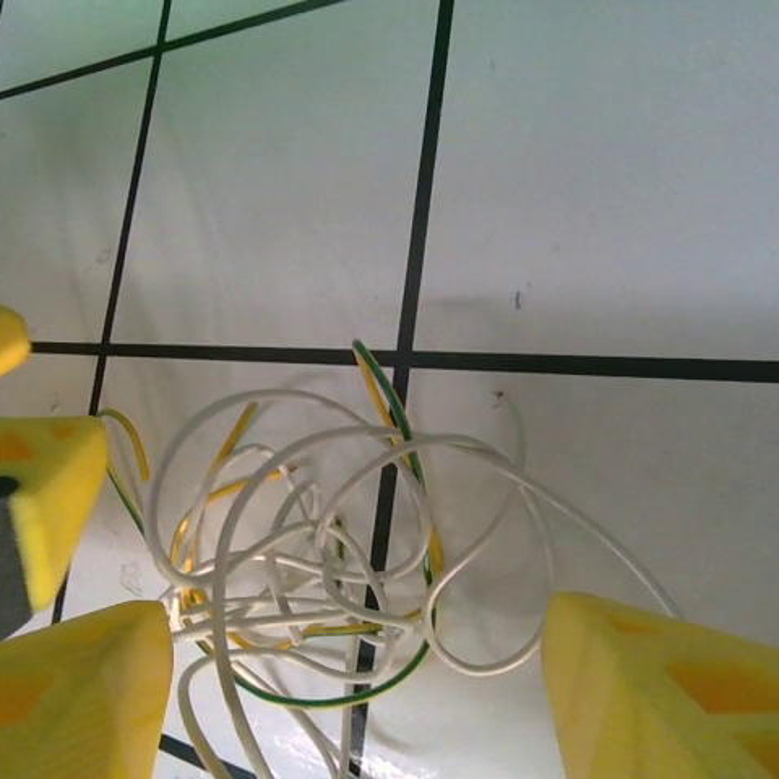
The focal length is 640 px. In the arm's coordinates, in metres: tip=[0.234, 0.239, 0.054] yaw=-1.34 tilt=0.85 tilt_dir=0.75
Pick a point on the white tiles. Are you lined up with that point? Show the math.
White tiles: pixel (599, 195)
Where the gripper would land if lowered vertically: (458, 610)
Error right in the image ~ 0.036 m
Error up in the image ~ 0.081 m
Image right, in the arm's axes = (cos(yaw), sin(yaw)) = (cos(-1.34), sin(-1.34)) = (0.229, -0.973)
Image up, in the arm's axes = (-sin(yaw), cos(yaw)) = (0.973, 0.229)
Move = error right * image right + error up * image up = 0.036 * (0.229, -0.973) + 0.081 * (0.973, 0.229) = (0.087, -0.016) m
Target = tip + move = (0.234, 0.239) + (0.087, -0.016) = (0.321, 0.223) m
Length of the move = sqrt(0.087**2 + (-0.016)**2) = 0.088 m
Lined up (within 0.02 m)? 0.088 >= 0.02, so no
